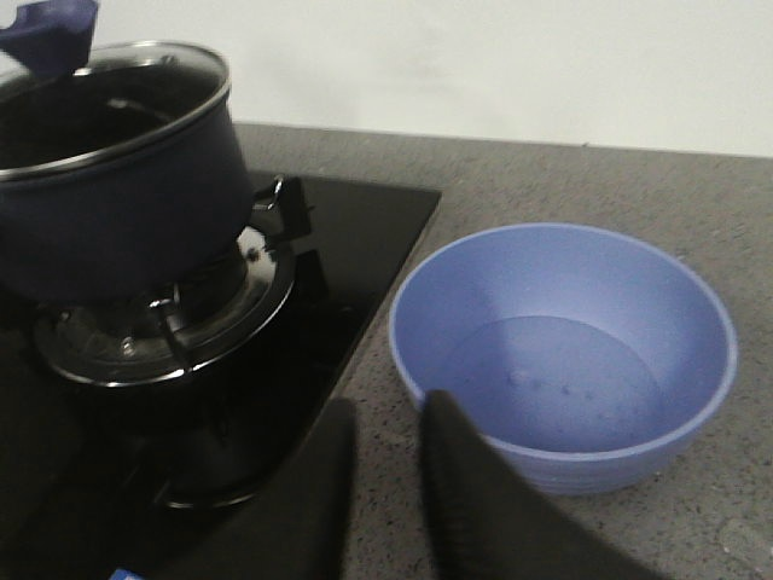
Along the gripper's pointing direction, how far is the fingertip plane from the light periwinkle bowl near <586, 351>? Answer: approximately 18.8 centimeters
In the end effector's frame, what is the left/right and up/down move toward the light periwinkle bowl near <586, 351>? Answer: 10.8 centimeters right / 8.0 centimeters down
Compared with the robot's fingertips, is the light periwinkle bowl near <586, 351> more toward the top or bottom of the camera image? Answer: top
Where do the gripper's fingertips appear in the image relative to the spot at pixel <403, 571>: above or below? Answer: above
